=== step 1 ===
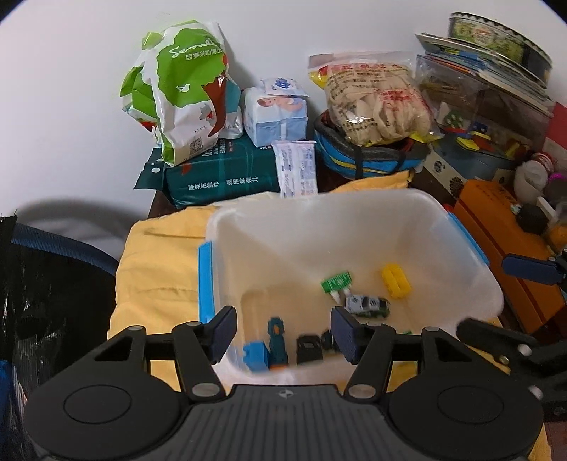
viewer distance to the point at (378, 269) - 378 millimeters
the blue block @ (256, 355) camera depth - 265 millimeters
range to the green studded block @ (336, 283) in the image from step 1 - 354 millimeters
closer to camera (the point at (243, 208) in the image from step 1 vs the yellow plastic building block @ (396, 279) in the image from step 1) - The point at (243, 208) in the image from step 1
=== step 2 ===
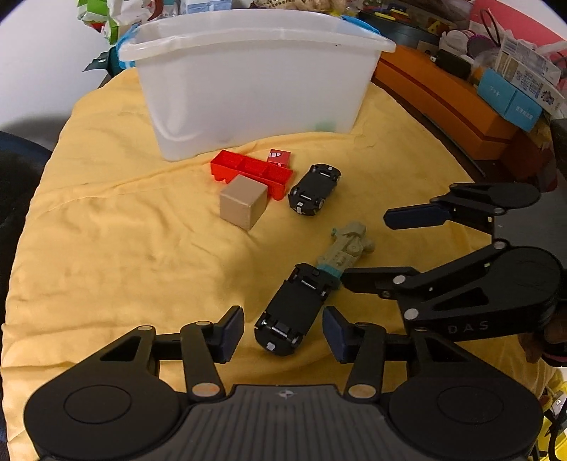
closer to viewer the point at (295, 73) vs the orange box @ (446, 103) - The point at (295, 73)
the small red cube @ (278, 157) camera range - 246 millimeters
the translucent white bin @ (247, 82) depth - 208 millimeters
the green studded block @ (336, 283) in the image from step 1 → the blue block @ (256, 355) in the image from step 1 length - 150 millimeters
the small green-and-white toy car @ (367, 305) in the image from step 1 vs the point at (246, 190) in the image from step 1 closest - The small green-and-white toy car @ (367, 305) in the image from step 1
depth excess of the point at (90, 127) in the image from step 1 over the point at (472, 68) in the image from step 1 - 188 millimeters
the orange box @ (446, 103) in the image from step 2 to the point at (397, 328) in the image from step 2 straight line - 428 millimeters
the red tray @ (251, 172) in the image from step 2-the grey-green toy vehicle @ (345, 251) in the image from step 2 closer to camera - The grey-green toy vehicle
